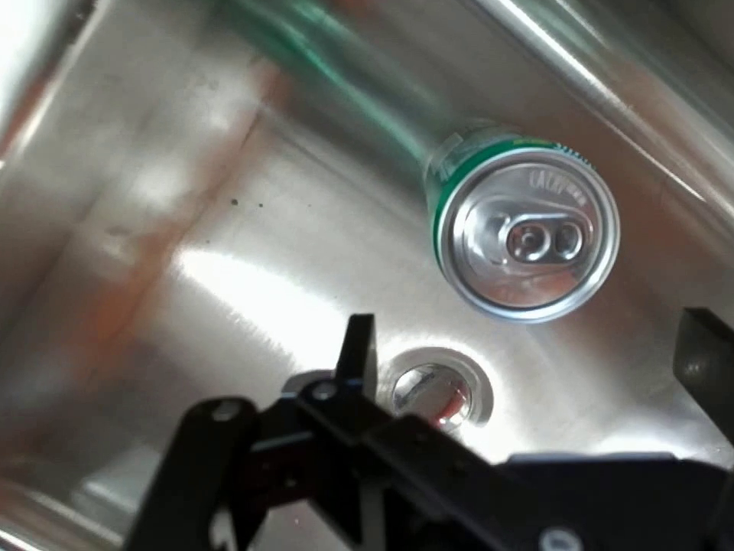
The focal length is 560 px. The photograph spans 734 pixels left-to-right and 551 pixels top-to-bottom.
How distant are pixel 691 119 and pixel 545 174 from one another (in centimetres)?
10.7

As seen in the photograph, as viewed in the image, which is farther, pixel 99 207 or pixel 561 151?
pixel 99 207

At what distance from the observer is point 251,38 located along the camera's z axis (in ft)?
0.712

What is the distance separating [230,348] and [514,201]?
0.534ft

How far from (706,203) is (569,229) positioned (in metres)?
0.111

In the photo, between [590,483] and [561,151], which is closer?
[590,483]

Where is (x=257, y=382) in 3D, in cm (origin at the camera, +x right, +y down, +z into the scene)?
(-5.1, 5.1, 27.2)

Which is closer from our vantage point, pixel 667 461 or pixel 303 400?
pixel 667 461

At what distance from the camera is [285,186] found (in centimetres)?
24.0

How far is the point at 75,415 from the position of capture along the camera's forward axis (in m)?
0.274

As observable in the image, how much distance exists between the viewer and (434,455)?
0.290ft

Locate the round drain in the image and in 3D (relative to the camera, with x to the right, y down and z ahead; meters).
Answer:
(434, 389), at (0.033, 0.055, 0.266)

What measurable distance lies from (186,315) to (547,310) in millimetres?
167

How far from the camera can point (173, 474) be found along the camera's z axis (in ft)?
0.312

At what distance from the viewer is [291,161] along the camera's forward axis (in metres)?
0.237

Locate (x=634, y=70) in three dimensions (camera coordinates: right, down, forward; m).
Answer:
(0.103, -0.079, 0.209)

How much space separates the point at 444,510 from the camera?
0.256ft

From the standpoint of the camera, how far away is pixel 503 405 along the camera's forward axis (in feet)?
0.871
